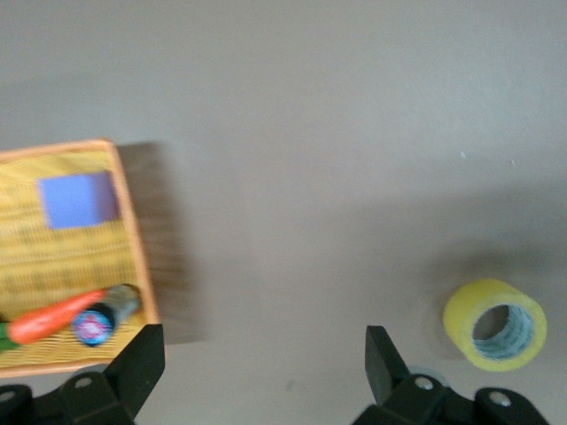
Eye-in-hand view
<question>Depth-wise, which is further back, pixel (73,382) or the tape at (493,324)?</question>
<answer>tape at (493,324)</answer>
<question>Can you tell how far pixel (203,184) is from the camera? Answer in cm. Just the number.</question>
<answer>46.3</answer>
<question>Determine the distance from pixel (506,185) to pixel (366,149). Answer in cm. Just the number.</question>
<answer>19.3</answer>
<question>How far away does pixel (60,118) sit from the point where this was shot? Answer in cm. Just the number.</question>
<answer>45.4</answer>
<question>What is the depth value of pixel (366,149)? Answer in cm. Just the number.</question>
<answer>45.0</answer>
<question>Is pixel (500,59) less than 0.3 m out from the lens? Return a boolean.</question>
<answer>False</answer>
